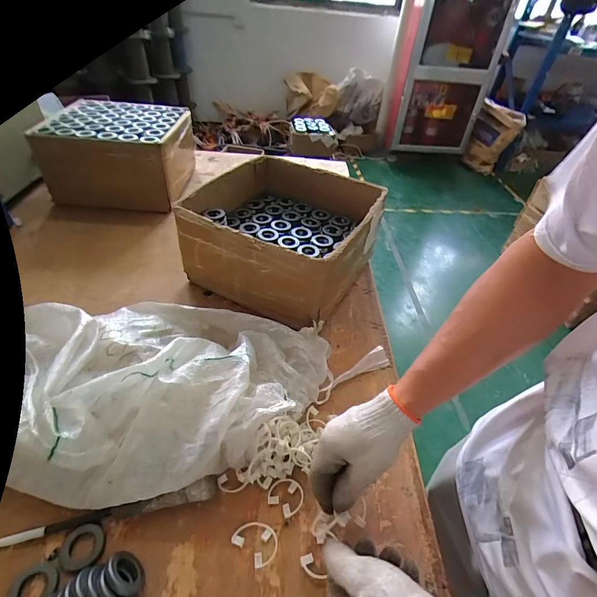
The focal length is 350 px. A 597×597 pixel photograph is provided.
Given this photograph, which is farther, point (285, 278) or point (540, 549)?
point (285, 278)

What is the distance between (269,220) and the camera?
777 millimetres

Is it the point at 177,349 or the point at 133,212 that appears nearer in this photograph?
the point at 177,349

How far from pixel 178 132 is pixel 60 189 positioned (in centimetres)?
34.2

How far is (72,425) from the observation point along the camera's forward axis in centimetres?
40.9

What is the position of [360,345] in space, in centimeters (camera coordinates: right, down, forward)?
(11.2, 8.5, 63.8)

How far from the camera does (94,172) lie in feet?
2.843

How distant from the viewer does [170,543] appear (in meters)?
0.403

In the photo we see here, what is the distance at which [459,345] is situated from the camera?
36.4cm

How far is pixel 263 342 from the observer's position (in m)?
0.539

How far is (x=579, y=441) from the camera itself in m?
0.272

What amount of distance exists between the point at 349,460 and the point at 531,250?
28.0cm

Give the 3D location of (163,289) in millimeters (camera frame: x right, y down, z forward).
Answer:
(-277, -18, 722)

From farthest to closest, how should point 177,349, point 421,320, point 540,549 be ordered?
point 421,320 → point 177,349 → point 540,549

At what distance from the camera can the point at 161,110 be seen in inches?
41.22

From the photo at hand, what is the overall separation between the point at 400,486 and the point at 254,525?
19.4cm

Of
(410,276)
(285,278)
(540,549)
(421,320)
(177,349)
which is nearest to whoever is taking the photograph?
(540,549)

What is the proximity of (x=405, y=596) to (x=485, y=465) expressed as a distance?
0.189 meters

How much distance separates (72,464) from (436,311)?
172.9cm

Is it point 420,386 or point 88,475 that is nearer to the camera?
point 420,386

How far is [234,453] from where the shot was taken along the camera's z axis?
415 mm

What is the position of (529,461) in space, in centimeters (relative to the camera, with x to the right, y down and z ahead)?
(23.2, 16.3, 35.3)

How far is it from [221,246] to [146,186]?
43.4 cm
